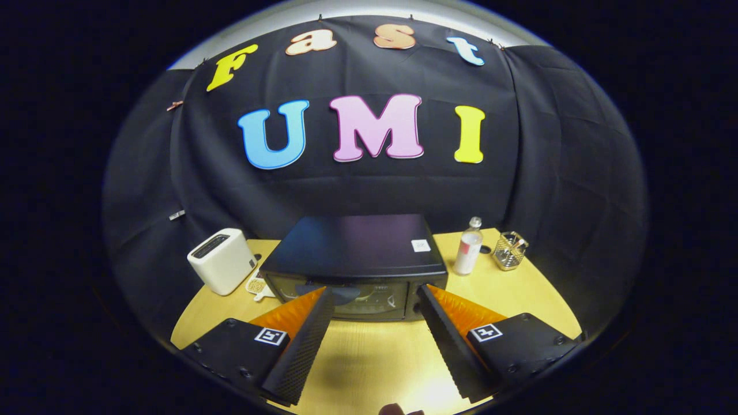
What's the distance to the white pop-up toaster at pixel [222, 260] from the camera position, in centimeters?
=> 36.9
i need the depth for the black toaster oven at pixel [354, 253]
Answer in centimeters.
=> 31.4
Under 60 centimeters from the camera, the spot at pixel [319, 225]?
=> Yes
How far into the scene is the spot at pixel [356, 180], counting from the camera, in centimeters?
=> 73.2
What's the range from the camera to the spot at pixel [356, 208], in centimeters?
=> 77.8
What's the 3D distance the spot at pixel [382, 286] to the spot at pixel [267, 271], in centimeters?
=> 19.0
